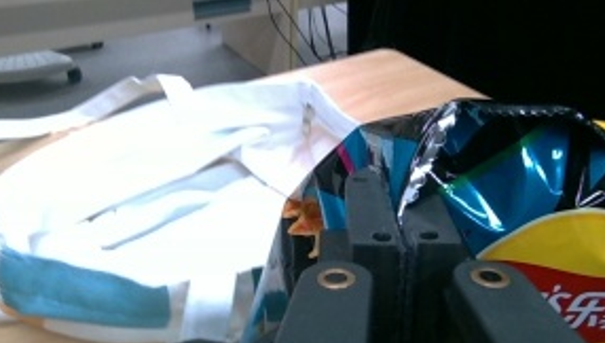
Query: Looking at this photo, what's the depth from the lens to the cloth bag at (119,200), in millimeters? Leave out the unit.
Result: 401
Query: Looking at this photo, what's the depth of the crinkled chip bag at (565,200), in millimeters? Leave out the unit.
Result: 103
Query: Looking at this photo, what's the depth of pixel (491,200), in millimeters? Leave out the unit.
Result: 105
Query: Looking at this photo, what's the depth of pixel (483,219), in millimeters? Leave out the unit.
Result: 105
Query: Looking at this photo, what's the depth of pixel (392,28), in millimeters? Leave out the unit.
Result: 1581
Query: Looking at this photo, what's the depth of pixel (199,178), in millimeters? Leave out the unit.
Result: 433
